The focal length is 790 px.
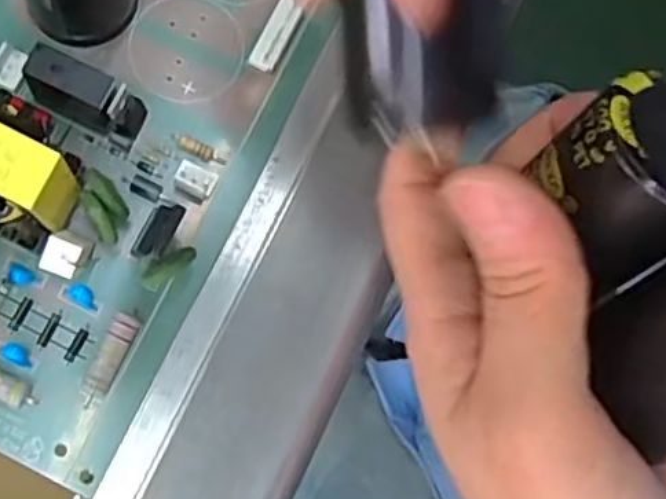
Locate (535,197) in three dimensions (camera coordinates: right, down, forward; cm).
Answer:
(3.9, -1.1, 16.7)

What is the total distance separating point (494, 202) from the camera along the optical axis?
0.543 ft

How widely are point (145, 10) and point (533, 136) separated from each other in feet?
0.39

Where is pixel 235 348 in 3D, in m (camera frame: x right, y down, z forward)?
(-0.027, 0.026, 0.211)

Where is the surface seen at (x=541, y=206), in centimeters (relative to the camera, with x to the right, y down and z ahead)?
(4.1, -0.9, 16.7)

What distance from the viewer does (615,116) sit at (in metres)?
0.16

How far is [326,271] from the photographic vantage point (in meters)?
0.22

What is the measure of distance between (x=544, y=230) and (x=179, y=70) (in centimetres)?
12.4

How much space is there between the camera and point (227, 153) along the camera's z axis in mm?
234

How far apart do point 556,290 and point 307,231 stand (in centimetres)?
7.8

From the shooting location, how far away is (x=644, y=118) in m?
0.17

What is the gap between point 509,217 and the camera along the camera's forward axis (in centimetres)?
16.6

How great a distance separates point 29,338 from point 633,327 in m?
0.15

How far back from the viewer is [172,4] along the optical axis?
0.24m

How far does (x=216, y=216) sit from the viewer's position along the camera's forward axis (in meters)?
0.23

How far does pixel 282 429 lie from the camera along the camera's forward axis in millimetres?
210
